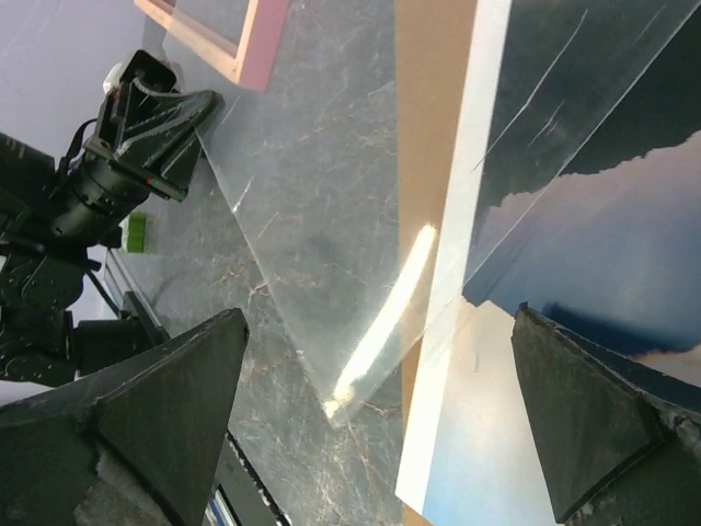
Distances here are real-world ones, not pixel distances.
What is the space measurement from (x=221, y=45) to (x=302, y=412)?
0.28 metres

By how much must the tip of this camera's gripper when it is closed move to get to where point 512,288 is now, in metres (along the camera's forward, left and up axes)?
(0.007, -0.046, 0.009)

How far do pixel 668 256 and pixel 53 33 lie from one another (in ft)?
2.69

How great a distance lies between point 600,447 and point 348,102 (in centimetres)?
20.8

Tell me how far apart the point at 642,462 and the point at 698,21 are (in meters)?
0.11

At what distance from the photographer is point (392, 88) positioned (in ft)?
0.72

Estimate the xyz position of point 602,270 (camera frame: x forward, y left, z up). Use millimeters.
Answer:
(131, -72, -2)

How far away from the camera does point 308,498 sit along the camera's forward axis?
26.3 cm

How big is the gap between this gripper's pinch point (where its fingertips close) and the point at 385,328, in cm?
6.8

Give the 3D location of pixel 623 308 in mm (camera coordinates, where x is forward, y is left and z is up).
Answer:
(126, -76, -13)

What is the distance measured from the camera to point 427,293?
7.49 inches

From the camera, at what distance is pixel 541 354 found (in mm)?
118

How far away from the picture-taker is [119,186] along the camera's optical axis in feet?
1.27

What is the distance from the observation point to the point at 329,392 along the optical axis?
0.822 feet

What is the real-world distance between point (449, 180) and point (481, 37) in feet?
0.17

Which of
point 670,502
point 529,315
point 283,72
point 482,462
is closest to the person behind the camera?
point 670,502

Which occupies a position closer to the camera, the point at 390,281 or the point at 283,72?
the point at 390,281

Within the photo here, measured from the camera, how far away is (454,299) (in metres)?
0.18

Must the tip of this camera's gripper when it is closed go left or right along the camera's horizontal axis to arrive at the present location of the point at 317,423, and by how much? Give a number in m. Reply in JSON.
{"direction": "left", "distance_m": 0.026}

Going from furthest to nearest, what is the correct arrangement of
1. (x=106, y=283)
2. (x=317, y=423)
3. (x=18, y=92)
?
(x=106, y=283) → (x=18, y=92) → (x=317, y=423)

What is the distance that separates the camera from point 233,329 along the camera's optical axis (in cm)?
13.9

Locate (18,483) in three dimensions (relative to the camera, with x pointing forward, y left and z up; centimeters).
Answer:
(6.0, 4.0, -2.7)

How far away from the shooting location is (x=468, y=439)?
168 millimetres

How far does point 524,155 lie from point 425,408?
0.10 m

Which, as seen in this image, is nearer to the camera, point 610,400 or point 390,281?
point 610,400

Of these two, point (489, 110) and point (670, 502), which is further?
point (489, 110)

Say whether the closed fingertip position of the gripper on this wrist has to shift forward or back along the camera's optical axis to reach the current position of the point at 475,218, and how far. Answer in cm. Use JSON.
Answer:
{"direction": "forward", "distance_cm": 2.1}
